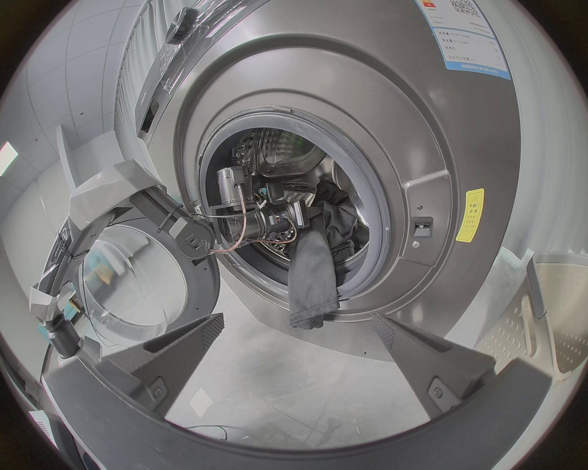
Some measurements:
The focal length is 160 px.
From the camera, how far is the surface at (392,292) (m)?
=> 0.202 m
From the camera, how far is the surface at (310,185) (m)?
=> 0.471 m
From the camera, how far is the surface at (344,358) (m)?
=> 0.412 m
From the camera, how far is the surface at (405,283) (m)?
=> 0.182 m
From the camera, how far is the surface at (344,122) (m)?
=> 0.117 m
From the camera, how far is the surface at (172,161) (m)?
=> 0.249 m
